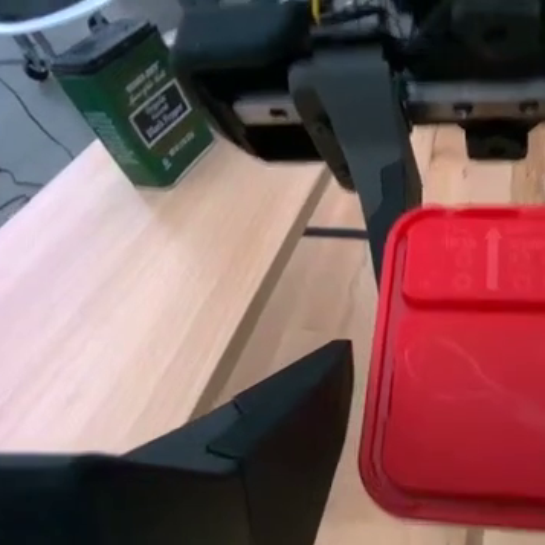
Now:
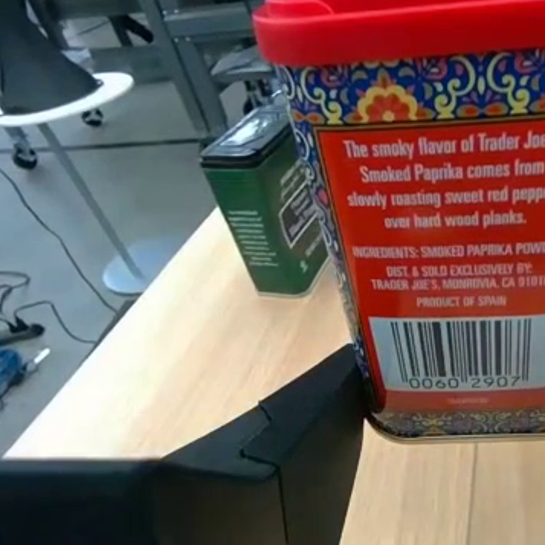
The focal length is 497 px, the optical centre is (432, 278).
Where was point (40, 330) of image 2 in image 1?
hidden
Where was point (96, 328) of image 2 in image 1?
hidden
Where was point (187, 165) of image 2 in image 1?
hidden
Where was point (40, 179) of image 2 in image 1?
[50, 91]
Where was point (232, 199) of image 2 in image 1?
[85, 102]
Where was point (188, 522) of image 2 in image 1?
on the gripper
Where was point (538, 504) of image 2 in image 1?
hidden
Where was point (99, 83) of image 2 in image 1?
out of view
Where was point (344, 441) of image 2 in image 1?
on the gripper
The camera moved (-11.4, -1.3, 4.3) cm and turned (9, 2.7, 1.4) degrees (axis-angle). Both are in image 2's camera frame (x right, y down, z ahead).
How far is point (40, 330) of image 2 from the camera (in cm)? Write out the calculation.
Same point in image 1: hidden, so can't triangulate
Depth: about 168.0 cm
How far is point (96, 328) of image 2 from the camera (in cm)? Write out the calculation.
Same point in image 1: hidden, so can't triangulate
Depth: about 166.7 cm
